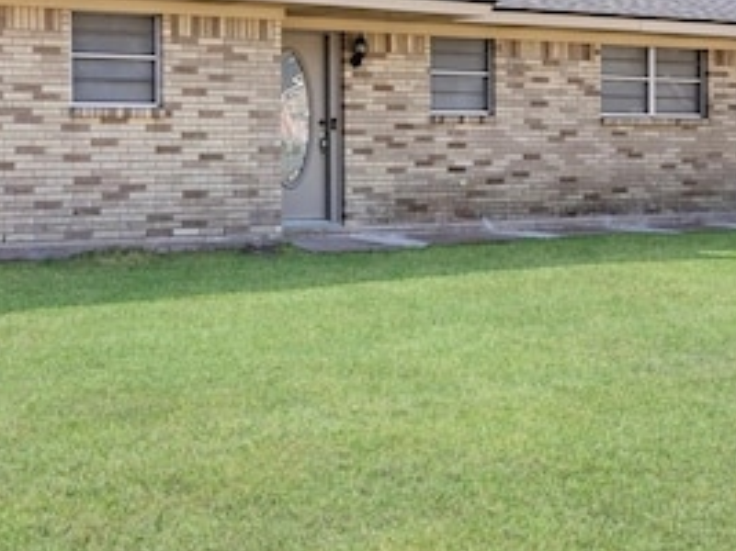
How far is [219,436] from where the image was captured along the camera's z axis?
472 centimetres

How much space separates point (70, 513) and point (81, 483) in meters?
0.32

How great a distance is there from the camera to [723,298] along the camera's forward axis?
342 inches

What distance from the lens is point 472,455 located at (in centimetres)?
452

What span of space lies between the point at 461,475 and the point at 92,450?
59.5 inches

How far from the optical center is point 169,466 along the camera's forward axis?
14.1 feet

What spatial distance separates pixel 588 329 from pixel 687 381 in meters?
1.51

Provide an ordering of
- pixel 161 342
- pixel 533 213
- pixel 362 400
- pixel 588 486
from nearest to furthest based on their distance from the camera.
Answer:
pixel 588 486 → pixel 362 400 → pixel 161 342 → pixel 533 213

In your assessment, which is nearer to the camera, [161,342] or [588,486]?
[588,486]

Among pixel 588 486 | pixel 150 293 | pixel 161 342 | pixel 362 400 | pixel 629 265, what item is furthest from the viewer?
pixel 629 265

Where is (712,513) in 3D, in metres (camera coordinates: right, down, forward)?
(1.17, 0.80, 3.93)

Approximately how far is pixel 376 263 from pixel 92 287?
297 centimetres

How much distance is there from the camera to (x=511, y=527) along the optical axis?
3.75 m

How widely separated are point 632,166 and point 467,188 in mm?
2775

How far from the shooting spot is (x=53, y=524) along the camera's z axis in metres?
3.65

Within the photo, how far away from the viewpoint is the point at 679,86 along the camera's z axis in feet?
53.2

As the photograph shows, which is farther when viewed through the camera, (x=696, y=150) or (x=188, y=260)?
(x=696, y=150)

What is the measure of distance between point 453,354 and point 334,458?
7.11ft

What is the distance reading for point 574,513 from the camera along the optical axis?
390cm

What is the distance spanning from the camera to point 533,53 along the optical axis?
14.7 m

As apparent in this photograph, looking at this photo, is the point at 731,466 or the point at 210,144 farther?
the point at 210,144

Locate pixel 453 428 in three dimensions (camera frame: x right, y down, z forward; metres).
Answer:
(0.37, 0.67, 4.92)

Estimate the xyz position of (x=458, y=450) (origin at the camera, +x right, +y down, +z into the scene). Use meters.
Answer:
(0.36, 0.71, 4.60)
